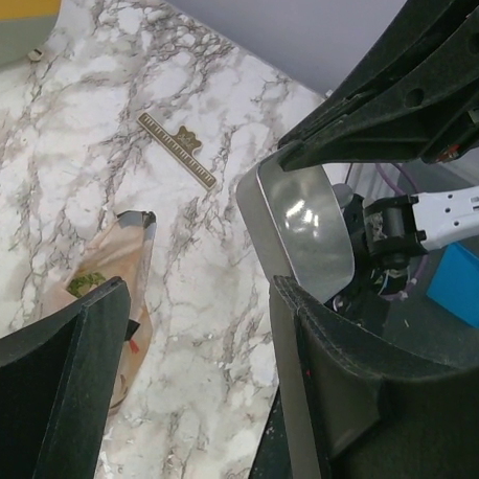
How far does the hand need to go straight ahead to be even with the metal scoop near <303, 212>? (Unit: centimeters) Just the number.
8.1
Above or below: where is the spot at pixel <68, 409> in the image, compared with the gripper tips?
below
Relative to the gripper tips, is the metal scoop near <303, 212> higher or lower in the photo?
higher
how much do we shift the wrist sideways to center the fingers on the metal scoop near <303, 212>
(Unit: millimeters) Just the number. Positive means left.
-58
